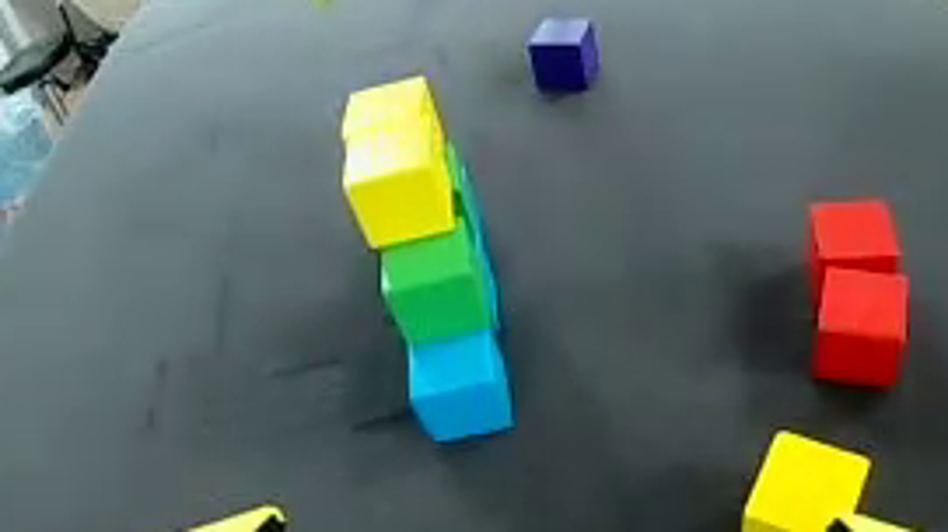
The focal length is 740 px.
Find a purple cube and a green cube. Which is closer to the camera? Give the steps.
Purple cube: pixel (561, 47), depth: about 39.6 cm
Green cube: pixel (435, 281), depth: about 24.0 cm
Depths: 24.0 < 39.6
Answer: green cube
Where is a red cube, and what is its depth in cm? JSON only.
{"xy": [862, 306], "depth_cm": 23.9}
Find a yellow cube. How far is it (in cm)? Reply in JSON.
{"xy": [809, 484], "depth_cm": 19.7}
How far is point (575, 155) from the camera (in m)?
0.372
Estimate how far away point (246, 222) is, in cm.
38.1
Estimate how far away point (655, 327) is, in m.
0.286
